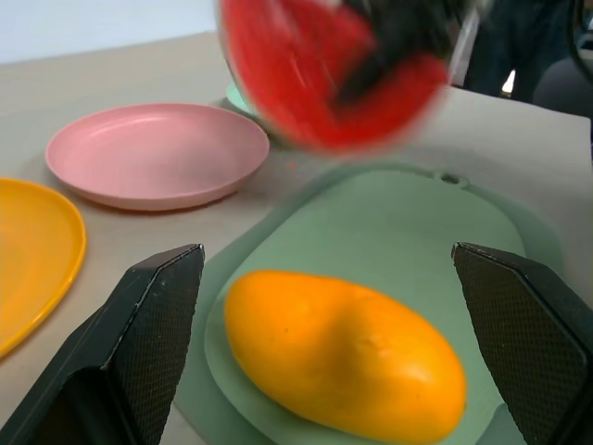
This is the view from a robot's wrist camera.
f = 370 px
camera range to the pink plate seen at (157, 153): 35 centimetres
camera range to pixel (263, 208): 30 centimetres
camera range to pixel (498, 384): 8 centimetres
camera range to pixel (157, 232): 26 centimetres
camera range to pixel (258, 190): 32 centimetres
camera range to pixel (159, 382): 7 centimetres
